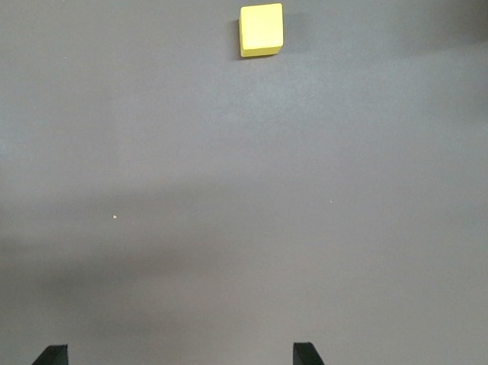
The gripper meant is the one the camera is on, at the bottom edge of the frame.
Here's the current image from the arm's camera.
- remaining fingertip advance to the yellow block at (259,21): 324mm
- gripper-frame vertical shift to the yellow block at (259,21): 254mm up
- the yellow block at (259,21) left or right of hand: Right
